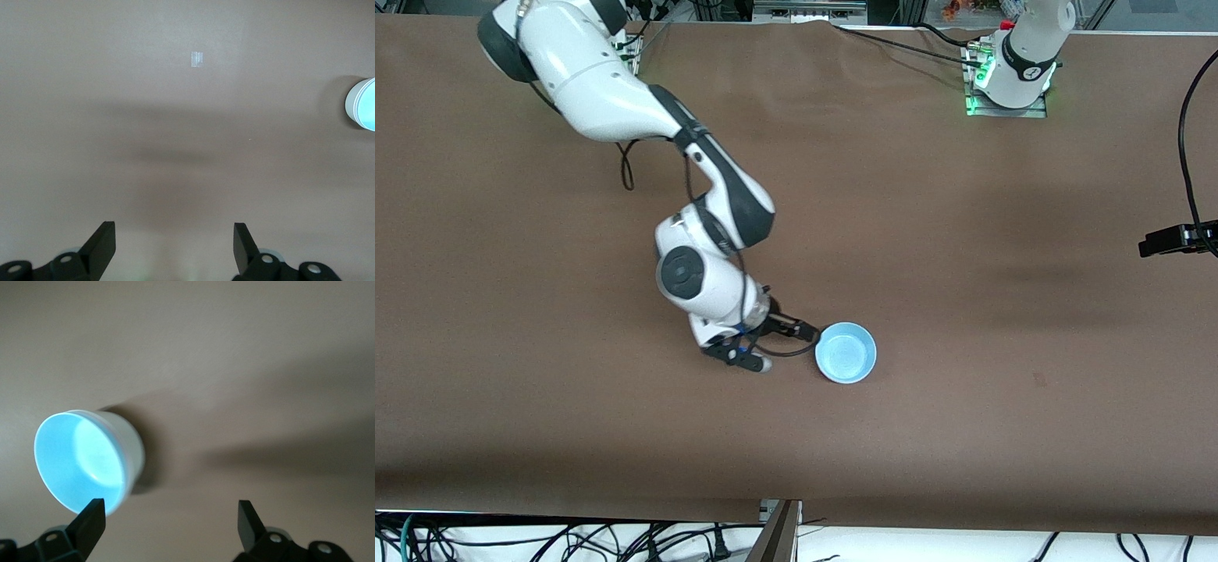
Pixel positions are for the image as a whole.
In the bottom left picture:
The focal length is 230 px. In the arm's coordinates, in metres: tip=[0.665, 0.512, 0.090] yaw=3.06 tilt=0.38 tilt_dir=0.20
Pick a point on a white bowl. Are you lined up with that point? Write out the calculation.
White bowl: at (130, 445)
Going straight down, the gripper lands at: (208, 458)
Gap right in the picture ~ -0.079 m
Gap up in the picture ~ 0.017 m
Picture right, in the arm's axes = (cos(yaw), sin(yaw)) = (cos(3.06), sin(3.06)) = (-0.997, 0.082)
Picture up, in the arm's axes = (-sin(yaw), cos(yaw)) = (-0.082, -0.997)
Move = gap right * picture right + gap up * picture up = -0.079 * (-0.997, 0.082) + 0.017 * (-0.082, -0.997) = (0.077, -0.023) m
Target = tip + move = (0.665, 0.512) + (0.077, -0.023) = (0.742, 0.489) m
Length of the move = sqrt(0.077**2 + (-0.023)**2) = 0.080 m
Lined up (within 0.02 m)? 0.080 >= 0.02, so no
